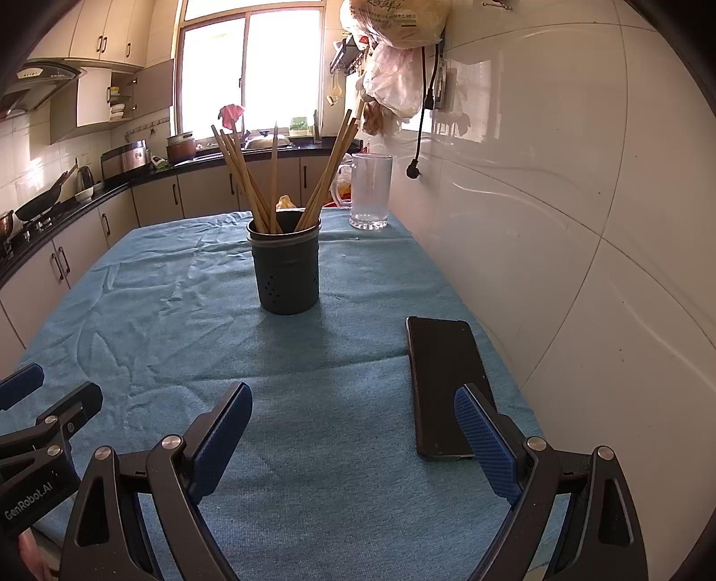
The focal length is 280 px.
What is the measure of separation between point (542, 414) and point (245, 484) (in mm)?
400

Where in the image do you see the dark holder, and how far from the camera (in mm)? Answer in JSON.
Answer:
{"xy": [287, 271], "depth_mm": 278}

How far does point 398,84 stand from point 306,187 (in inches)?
37.69

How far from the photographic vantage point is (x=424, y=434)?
190 mm

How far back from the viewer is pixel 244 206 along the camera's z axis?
1.423 m

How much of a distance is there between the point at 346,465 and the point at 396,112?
76.2 cm

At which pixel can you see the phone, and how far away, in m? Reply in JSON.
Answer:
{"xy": [441, 380], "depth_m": 0.232}

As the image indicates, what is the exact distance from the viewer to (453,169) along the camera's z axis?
1.708 feet

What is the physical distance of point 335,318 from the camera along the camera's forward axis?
0.310 meters

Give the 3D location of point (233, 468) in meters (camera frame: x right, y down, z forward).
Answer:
(-0.088, 0.117, 0.164)

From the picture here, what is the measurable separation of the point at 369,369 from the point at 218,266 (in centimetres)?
29.6

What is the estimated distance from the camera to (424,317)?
31.9cm

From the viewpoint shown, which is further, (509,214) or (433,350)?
(509,214)

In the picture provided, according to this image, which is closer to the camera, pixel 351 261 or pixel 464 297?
pixel 351 261

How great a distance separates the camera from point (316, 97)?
1541mm

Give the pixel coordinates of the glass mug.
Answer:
(371, 189)

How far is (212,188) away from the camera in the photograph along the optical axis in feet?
4.319

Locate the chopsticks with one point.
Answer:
(274, 180)

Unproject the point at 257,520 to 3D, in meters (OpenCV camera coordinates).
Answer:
(-0.063, 0.141, 0.134)

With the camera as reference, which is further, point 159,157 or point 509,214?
point 159,157

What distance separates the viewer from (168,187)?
4.045 feet
